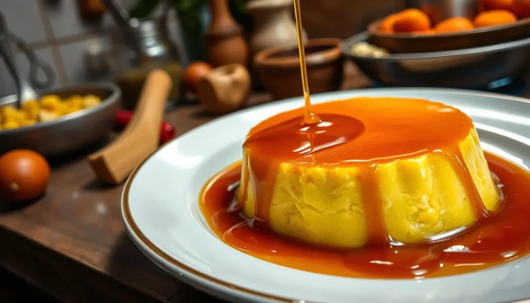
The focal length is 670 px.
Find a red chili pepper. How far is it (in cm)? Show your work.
Position in the image: (128, 116)
Edge pixels: (116, 116), (175, 134)
Size in pixels = sqrt((175 - 116)**2 + (134 - 116)**2) = 62 px
Actual size ~ 8.8 cm
Distance = focal length * actual size / size in pixels = 670 * 8.8 / 62 = 95.1 cm
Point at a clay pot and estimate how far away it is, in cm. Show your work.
Position in the image: (289, 68)
Edge pixels: (259, 73), (343, 61)
Size in pixels = sqrt((343 - 259)**2 + (73 - 61)**2) = 85 px
Actual size ~ 11.5 cm
Distance = focal length * actual size / size in pixels = 670 * 11.5 / 85 = 90.6 cm
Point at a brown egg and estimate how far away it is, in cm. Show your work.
Position in the image: (195, 74)
Edge pixels: (186, 87), (205, 62)
Size in pixels = sqrt((205 - 186)**2 + (87 - 62)**2) = 31 px
Actual size ~ 5.0 cm
Distance = focal length * actual size / size in pixels = 670 * 5.0 / 31 = 108.1 cm
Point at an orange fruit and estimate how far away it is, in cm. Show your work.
Position in the image: (454, 25)
Edge pixels: (434, 27), (472, 23)
Size in pixels = sqrt((472 - 434)**2 + (27 - 23)**2) = 38 px
Actual size ~ 4.7 cm
Distance = focal length * actual size / size in pixels = 670 * 4.7 / 38 = 82.9 cm
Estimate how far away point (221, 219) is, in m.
0.64
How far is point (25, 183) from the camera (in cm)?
73.8
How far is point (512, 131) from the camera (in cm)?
68.4
